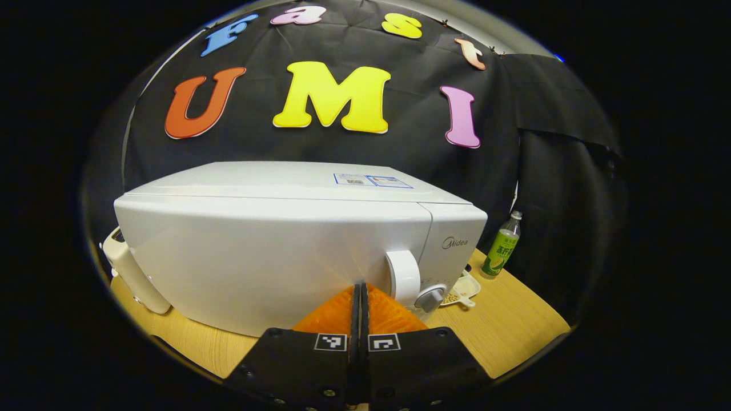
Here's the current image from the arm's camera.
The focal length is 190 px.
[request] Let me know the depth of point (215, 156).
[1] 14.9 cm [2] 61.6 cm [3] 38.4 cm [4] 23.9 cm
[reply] 3
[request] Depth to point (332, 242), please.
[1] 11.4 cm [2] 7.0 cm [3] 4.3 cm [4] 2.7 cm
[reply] 1
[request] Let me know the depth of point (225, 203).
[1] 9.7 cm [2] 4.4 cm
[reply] 1
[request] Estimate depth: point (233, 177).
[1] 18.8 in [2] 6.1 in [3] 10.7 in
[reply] 2
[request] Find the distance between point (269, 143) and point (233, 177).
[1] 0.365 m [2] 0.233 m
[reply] 1
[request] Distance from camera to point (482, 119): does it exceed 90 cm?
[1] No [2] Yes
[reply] 1
